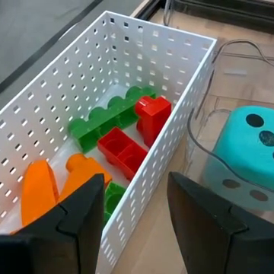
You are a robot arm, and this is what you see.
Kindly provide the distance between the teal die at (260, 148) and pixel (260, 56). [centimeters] Approx. 27.2 cm
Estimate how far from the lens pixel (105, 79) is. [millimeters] Approx. 369 mm
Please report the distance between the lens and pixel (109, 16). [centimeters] Approx. 30.6 cm
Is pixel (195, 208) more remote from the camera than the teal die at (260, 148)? No
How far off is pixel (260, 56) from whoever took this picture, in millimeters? Approx. 443 mm
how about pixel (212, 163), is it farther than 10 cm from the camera Yes
